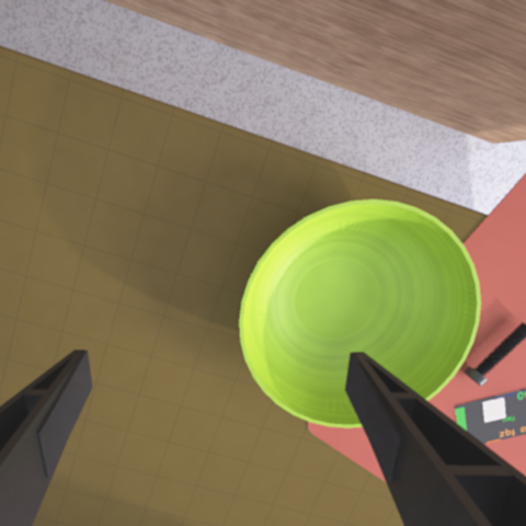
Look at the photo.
(1) How far laterally do the gripper fingers have to travel to be aligned with the bowl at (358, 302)? Tell me briefly.
Solution: Just about 13.1 centimetres to the right.
(2) would 40 centimetres of forward travel leave the gripper short of the bowl
Solution: no
(3) how far forward must the claw go to be level with the bolt
Tell me briefly.
Solution: That'd be 18.8 centimetres.
(4) Along the line the hand is pointing, how far ahead of the fingertips does the point at (433, 199) lie? Tell me briefly.
Solution: Approximately 21.5 centimetres.
(5) Am I to the right of the bolt, meaning I should slide left?
Solution: no
